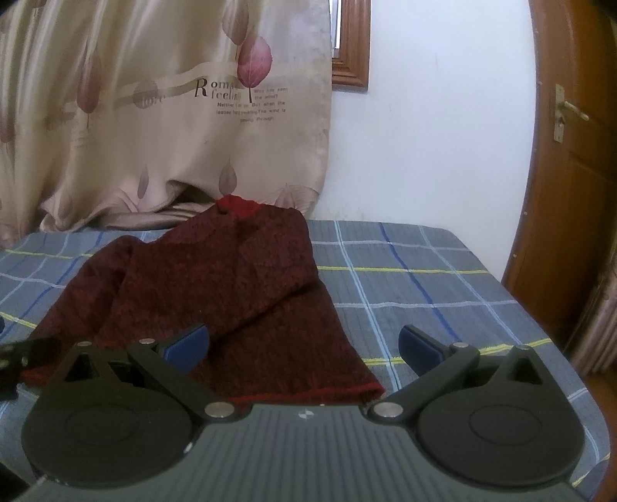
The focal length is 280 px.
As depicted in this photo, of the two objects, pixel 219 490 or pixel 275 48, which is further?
pixel 275 48

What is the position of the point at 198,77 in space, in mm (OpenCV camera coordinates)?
(-221, -385, 495)

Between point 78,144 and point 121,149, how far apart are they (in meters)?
0.138

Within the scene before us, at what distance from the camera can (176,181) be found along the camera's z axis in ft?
1.926

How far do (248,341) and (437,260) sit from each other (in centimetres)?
40.6

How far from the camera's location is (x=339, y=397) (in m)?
0.228

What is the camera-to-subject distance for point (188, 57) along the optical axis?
506 mm

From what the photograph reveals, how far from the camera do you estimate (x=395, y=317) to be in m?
0.358

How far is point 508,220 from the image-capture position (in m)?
0.674

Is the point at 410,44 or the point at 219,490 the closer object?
the point at 219,490

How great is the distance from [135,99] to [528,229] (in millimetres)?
1138

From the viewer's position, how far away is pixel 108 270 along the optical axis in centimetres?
34.8

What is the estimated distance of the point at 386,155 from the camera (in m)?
0.631

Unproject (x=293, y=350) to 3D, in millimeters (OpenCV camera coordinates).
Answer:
(-8, 93, 274)

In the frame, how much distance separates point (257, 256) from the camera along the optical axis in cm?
42.3

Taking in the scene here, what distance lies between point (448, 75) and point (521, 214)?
454 millimetres

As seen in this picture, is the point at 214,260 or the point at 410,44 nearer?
the point at 214,260
